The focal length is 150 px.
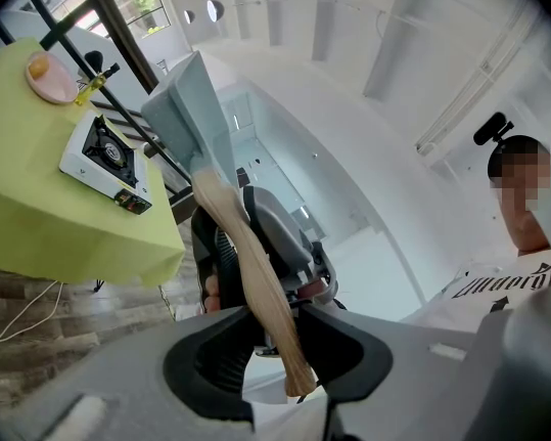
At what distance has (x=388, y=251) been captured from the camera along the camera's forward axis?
4.220 ft

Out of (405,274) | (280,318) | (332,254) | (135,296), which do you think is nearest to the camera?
(280,318)

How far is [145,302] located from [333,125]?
266.0 cm

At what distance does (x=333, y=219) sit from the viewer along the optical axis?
329.2 centimetres

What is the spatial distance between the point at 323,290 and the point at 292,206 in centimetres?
353.5

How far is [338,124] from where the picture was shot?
1.70m

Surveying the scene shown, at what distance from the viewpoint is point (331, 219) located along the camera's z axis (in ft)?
10.82

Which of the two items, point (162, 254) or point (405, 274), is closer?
point (162, 254)

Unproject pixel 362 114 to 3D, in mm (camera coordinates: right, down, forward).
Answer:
(1184, -1471, 1735)

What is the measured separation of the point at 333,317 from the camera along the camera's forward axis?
3.01 inches

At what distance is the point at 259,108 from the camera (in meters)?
3.38

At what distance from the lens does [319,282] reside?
16.7cm

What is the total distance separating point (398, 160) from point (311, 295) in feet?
6.51

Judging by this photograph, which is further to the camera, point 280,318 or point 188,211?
point 188,211

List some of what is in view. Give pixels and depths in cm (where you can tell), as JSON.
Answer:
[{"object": "pan", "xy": [183, 112]}, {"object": "handle", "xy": [250, 271], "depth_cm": 9.6}, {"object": "stove", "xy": [107, 152]}]

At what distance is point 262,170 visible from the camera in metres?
3.96

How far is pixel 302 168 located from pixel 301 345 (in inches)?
147.78

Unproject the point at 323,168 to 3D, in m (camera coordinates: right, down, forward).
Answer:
(1.077, -1.181, 3.319)
